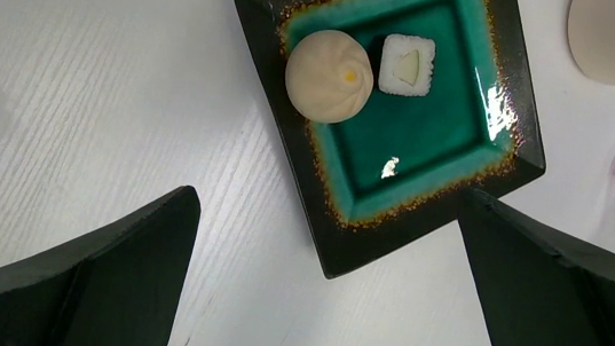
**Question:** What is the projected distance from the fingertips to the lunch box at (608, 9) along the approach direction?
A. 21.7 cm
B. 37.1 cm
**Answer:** A. 21.7 cm

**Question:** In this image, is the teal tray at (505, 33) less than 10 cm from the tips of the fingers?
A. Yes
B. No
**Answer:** B. No

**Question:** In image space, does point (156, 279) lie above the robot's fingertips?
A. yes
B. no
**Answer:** B. no

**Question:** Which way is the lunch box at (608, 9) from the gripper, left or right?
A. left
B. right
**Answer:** B. right

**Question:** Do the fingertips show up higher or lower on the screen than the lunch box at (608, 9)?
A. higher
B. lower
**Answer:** B. lower

